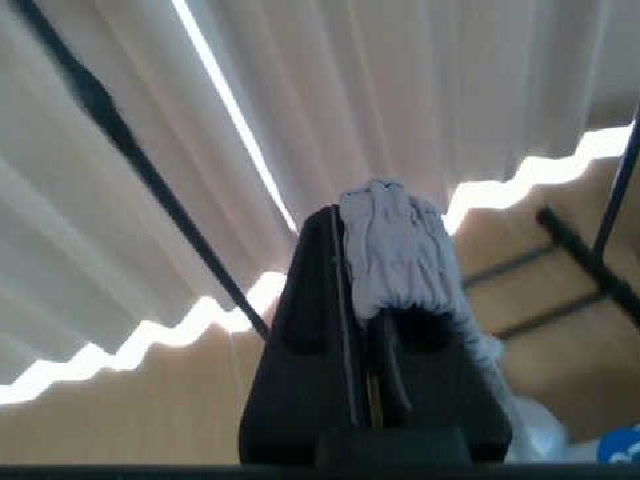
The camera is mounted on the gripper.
**Tell me the distance between the camera and point (635, 282). Tell me briefly.**
From the lens, point (635, 282) is about 101.2 cm away.

**Which one is farther, camera-wise: point (130, 394) or point (488, 316)? Answer in a sentence.**
When point (130, 394) and point (488, 316) are compared by camera distance, the farther is point (130, 394).

**What's nearer the camera in this picture, point (246, 116) or point (150, 446)? Answer in a sentence.**
Looking at point (246, 116) and point (150, 446), what sits nearer the lens is point (246, 116).

**From where this photo was taken, how far away is point (610, 95)? Tell me briefly.**
Point (610, 95) appears at a camera distance of 106.8 cm.

**i need the depth for point (427, 287)
Tell me briefly.**
Looking through the camera, point (427, 287) is about 9.7 cm away.

**How distant is point (130, 394) from point (427, 287)? Tell me briefly.**
From point (427, 287) to point (130, 394) it is 139.1 cm.

